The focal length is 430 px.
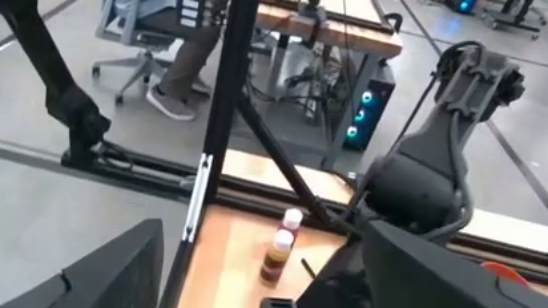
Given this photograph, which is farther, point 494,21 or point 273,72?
point 494,21

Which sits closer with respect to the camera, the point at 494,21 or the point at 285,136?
the point at 285,136

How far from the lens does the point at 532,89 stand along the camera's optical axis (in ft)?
14.90

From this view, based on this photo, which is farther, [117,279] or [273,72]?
[273,72]

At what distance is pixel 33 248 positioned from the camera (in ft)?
5.16

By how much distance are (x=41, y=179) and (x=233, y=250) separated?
1.53 m

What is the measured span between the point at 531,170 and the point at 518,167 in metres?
0.09

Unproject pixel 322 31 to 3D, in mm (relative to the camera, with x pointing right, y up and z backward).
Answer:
(200, 525, -1890)

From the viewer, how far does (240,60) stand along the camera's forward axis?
2.134 ft

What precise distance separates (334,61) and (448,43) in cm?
250.7

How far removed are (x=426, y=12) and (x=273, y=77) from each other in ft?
12.62

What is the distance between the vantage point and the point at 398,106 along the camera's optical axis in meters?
3.38

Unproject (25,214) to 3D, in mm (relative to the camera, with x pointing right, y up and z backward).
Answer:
(-1041, -253, -1700)

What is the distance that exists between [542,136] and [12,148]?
3806mm

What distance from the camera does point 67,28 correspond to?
3249mm

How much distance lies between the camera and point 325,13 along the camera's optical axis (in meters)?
1.98

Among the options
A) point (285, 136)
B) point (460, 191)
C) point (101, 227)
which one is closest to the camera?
point (460, 191)

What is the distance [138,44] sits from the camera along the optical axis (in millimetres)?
2473

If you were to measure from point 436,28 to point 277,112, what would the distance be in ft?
12.04

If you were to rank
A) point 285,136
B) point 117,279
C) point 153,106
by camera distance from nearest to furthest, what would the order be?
point 117,279 → point 285,136 → point 153,106

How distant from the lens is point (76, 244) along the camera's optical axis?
1.65 m

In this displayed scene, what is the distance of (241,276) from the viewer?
68.5cm

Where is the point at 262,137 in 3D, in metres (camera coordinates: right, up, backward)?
(-0.021, 0.028, -0.723)
